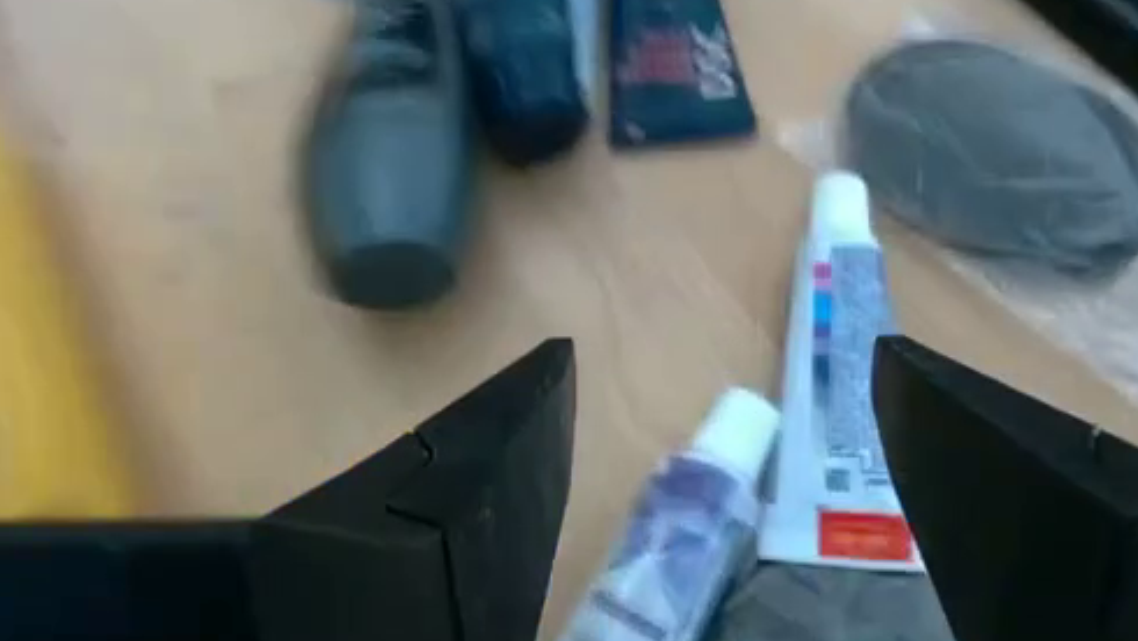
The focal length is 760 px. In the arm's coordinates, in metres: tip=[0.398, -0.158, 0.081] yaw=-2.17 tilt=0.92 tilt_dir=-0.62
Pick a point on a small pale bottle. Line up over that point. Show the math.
Small pale bottle: at (681, 512)
Where the gripper would land: (689, 486)
Offset right in the picture: about -0.001 m
Offset up in the picture: about -0.006 m
Picture right, in the arm's axes = (cos(yaw), sin(yaw)) = (cos(-2.17), sin(-2.17)) = (-0.564, -0.826)
Picture up, in the arm's axes = (-sin(yaw), cos(yaw)) = (0.826, -0.564)
Move = offset right * picture right + offset up * picture up = -0.001 * (-0.564, -0.826) + (-0.006) * (0.826, -0.564) = (-0.004, 0.004) m
New position = tip + move = (0.398, -0.158) + (-0.004, 0.004) = (0.394, -0.154) m
Distance to move = sqrt((-0.004)^2 + 0.004^2) = 0.006 m
Already lined up (within 0.02 m)? 0.006 < 0.02, so yes
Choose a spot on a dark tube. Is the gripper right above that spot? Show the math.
Dark tube: at (670, 26)
Where the gripper would land: (689, 486)
Offset right in the picture: about -0.002 m
Offset up in the picture: about 0.141 m
Picture right, in the arm's axes = (cos(yaw), sin(yaw)) = (cos(-2.17), sin(-2.17)) = (-0.564, -0.826)
Picture up, in the arm's axes = (-sin(yaw), cos(yaw)) = (0.826, -0.564)
Move = offset right * picture right + offset up * picture up = -0.002 * (-0.564, -0.826) + 0.141 * (0.826, -0.564) = (0.118, -0.078) m
New position = tip + move = (0.398, -0.158) + (0.118, -0.078) = (0.516, -0.236) m
Distance to move = sqrt(0.118^2 + (-0.078)^2) = 0.141 m
Lined up (within 0.02 m)? 0.141 >= 0.02, so no
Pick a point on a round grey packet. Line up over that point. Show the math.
Round grey packet: at (1018, 154)
Where the gripper would land: (689, 486)
Offset right in the picture: about 0.101 m
Offset up in the picture: about 0.098 m
Picture right, in the arm's axes = (cos(yaw), sin(yaw)) = (cos(-2.17), sin(-2.17)) = (-0.564, -0.826)
Picture up, in the arm's axes = (-sin(yaw), cos(yaw)) = (0.826, -0.564)
Move = offset right * picture right + offset up * picture up = 0.101 * (-0.564, -0.826) + 0.098 * (0.826, -0.564) = (0.024, -0.139) m
New position = tip + move = (0.398, -0.158) + (0.024, -0.139) = (0.422, -0.297) m
Distance to move = sqrt(0.024^2 + (-0.139)^2) = 0.141 m
Already lined up (within 0.02 m)? 0.141 >= 0.02, so no
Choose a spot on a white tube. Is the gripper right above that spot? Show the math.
White tube: at (837, 375)
Where the gripper would land: (689, 486)
Offset right in the picture: about 0.037 m
Offset up in the picture: about 0.028 m
Picture right, in the arm's axes = (cos(yaw), sin(yaw)) = (cos(-2.17), sin(-2.17)) = (-0.564, -0.826)
Picture up, in the arm's axes = (-sin(yaw), cos(yaw)) = (0.826, -0.564)
Move = offset right * picture right + offset up * picture up = 0.037 * (-0.564, -0.826) + 0.028 * (0.826, -0.564) = (0.002, -0.046) m
New position = tip + move = (0.398, -0.158) + (0.002, -0.046) = (0.400, -0.204) m
Distance to move = sqrt(0.002^2 + (-0.046)^2) = 0.046 m
Lined up (within 0.02 m)? 0.046 >= 0.02, so no
